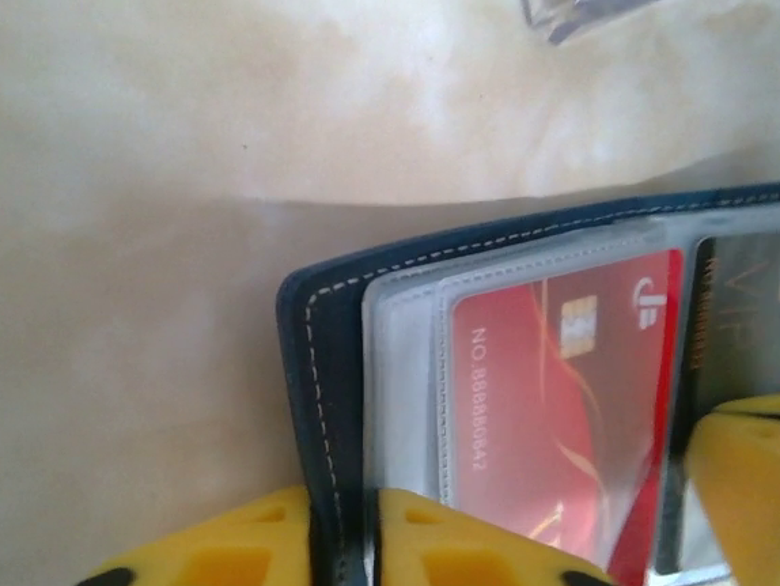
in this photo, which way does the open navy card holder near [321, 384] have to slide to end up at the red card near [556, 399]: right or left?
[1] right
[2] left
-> 1
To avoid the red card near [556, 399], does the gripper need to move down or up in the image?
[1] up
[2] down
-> 2
